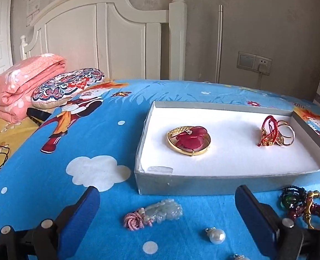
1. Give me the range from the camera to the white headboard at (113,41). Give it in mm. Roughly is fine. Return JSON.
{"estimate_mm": 853}
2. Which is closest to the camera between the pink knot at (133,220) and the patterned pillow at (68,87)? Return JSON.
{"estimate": "pink knot"}
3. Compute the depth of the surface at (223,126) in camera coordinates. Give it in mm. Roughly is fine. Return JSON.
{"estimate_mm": 270}
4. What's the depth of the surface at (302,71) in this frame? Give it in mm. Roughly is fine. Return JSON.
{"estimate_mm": 609}
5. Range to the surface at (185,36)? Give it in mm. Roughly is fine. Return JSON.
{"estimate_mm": 752}
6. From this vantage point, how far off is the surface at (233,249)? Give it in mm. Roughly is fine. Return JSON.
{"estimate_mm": 109}
